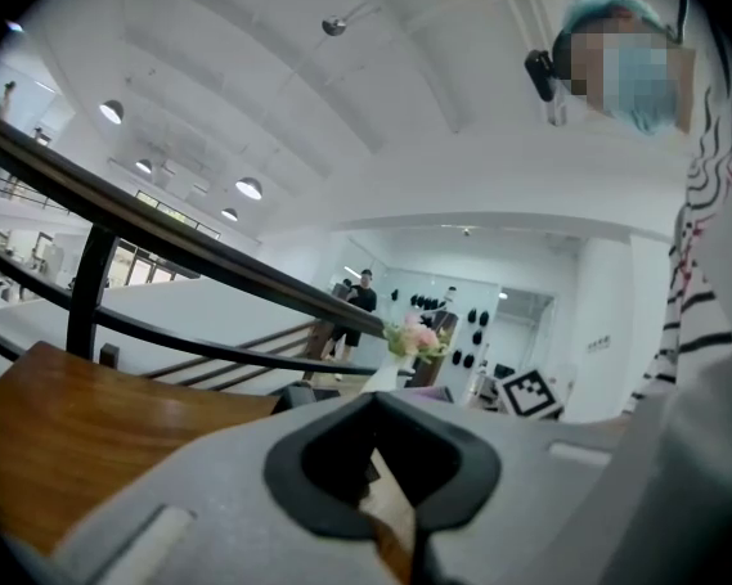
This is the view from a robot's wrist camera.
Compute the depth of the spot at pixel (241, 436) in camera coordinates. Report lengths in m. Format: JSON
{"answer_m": 0.05}
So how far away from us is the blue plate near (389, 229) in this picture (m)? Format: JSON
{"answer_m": null}
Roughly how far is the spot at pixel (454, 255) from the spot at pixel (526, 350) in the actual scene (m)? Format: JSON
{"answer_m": 2.53}
